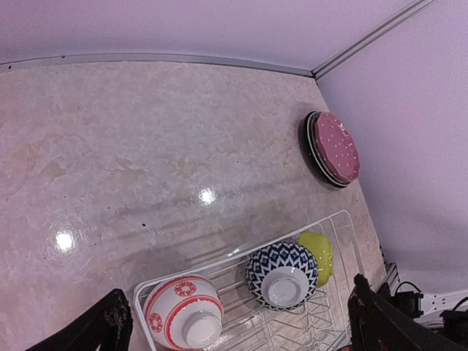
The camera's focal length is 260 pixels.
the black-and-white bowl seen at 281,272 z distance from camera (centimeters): 33.5
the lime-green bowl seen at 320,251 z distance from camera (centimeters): 39.1
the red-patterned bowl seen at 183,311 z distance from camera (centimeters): 26.2
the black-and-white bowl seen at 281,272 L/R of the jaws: right
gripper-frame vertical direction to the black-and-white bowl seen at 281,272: down
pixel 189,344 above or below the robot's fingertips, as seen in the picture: below
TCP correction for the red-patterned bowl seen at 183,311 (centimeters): left by 5.9 / down by 16.6
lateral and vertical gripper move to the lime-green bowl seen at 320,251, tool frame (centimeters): right by 13.9 / down by 19.4
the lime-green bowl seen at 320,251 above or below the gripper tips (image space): above
